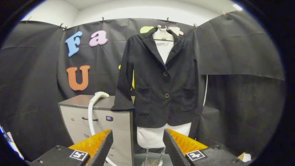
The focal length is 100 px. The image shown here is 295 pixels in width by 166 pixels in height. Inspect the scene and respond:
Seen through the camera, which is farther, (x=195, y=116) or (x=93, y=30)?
(x=195, y=116)

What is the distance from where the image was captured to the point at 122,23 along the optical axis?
35.28 inches

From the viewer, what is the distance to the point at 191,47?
0.56 metres

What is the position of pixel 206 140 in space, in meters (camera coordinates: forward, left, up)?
(0.817, -0.722, -0.753)

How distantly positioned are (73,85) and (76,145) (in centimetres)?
106.1

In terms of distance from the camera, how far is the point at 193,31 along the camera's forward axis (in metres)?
1.06

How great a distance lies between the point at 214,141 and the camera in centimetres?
70.6

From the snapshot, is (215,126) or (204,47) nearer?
(215,126)

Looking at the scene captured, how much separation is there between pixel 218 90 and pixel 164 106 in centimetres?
75.4

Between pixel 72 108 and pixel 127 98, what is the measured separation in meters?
0.37

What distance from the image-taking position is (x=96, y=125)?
19.59 inches

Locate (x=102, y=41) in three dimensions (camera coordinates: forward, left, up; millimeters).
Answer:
(871, 458, 518)

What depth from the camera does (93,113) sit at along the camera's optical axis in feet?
1.60

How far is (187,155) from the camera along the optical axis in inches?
2.45

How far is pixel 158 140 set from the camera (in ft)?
1.59

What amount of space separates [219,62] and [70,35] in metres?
1.65

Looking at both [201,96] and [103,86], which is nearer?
[103,86]
